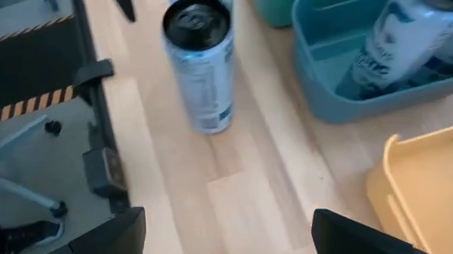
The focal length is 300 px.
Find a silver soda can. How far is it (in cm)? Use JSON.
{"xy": [197, 18], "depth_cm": 23.4}
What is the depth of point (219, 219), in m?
0.338
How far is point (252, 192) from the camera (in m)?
0.343
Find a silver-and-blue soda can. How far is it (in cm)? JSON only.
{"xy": [420, 19], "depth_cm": 22.0}
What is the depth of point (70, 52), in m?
1.525
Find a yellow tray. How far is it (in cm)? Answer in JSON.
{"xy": [433, 180], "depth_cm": 32.4}
